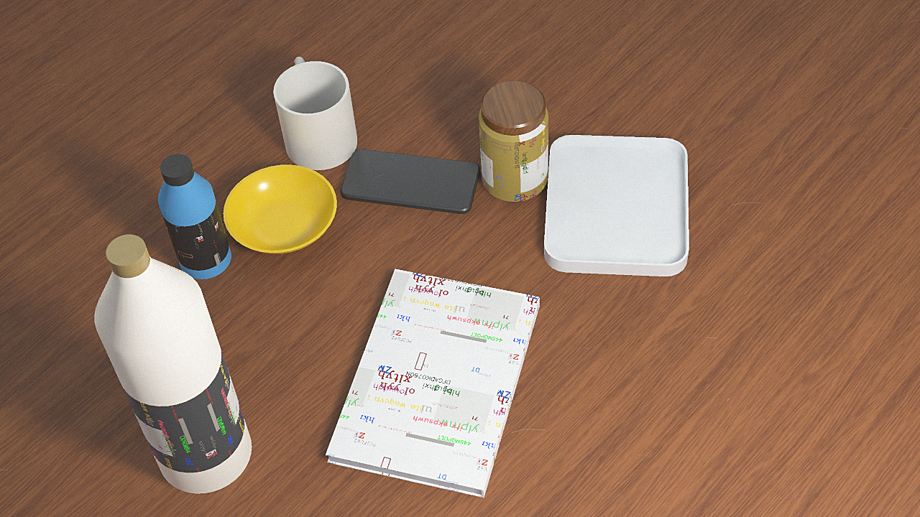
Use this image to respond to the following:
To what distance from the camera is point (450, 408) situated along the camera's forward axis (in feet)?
4.231

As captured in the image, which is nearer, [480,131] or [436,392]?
[436,392]

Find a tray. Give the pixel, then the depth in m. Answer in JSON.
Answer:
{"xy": [617, 206], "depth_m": 1.443}

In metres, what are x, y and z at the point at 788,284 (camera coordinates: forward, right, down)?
(1.376, 0.329, 0.026)

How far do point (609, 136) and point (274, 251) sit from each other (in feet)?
1.250

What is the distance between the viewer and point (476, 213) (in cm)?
145.0

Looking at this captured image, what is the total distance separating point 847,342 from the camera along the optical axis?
1.331 meters

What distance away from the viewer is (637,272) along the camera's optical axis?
1388 mm

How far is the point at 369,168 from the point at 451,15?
0.259 metres

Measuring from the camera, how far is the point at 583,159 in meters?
1.485

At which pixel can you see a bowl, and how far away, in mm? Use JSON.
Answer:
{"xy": [279, 209], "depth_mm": 1461}

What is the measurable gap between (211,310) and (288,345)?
93 mm

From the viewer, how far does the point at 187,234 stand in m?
1.355

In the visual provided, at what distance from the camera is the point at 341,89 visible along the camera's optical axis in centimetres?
148.9

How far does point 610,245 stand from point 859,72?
37.9 cm

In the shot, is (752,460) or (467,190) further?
(467,190)

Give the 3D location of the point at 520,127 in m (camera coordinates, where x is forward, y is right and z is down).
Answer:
(1.363, 0.059, -0.130)

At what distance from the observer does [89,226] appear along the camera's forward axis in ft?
4.802

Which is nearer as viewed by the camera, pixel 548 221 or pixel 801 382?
pixel 801 382
